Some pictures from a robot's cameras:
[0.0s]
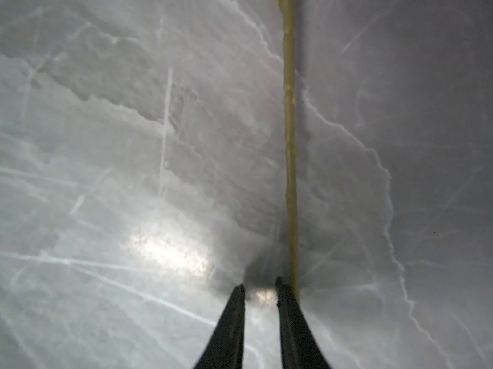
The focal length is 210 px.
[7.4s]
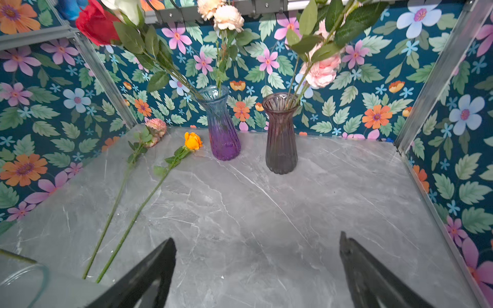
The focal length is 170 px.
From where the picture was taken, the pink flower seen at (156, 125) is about 0.696 meters away.
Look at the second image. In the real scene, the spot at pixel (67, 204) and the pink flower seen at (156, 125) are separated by 0.349 meters, point to point.
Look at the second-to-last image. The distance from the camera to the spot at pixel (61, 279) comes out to 0.106 meters.
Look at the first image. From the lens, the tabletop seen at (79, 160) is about 0.095 meters away.
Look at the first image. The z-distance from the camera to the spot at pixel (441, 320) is 0.101 meters.
